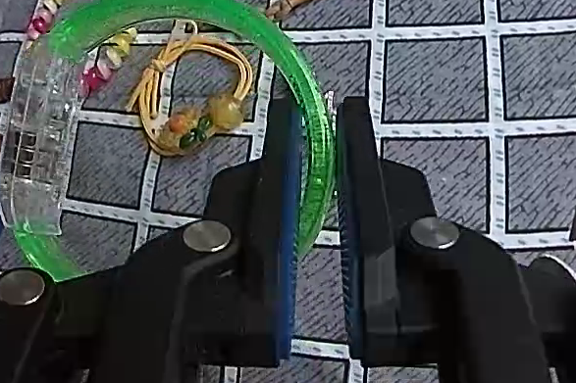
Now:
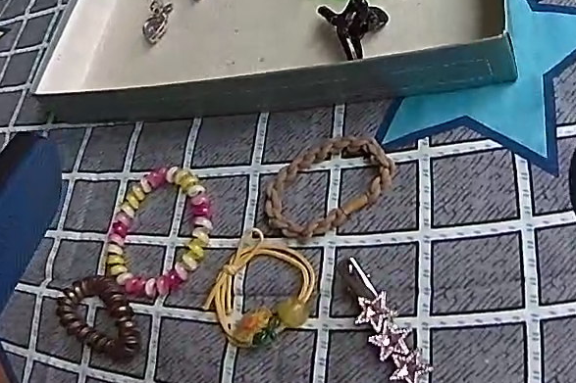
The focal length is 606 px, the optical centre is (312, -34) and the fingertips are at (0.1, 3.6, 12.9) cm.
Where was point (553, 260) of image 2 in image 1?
[521, 71]
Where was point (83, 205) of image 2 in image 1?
[4, 4]
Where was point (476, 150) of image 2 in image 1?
out of view
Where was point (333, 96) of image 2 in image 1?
out of view
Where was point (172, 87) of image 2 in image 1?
out of view
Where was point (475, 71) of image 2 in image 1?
out of view
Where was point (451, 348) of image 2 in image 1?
[405, 162]
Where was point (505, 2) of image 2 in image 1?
out of view
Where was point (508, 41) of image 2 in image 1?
out of view
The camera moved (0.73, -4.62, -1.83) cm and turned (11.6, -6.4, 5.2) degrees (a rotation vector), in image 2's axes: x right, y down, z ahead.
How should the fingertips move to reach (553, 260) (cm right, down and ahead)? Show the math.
Match in image 1: (521, 71)
Lens distortion: too large to triangulate
Depth by eye ≈ 20.4 cm
Right of the camera ≈ 9.5 cm
Down from the camera ≈ 11.6 cm
From the fingertips = (right, down, depth) − fingertips = (9.5, 11.6, 20.4) − (0.1, 3.6, 12.9) = (9.4, 8.0, 7.5) cm
Between the fingers? no
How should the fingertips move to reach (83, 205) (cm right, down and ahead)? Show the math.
Match in image 1: (4, 4)
Lens distortion: too large to triangulate
Depth by eye ≈ 32.2 cm
Right of the camera ≈ -13.6 cm
Down from the camera ≈ 14.2 cm
From the fingertips = (right, down, depth) − fingertips = (-13.6, 14.2, 32.2) − (0.1, 3.6, 12.9) = (-13.7, 10.6, 19.3) cm
Between the fingers? no
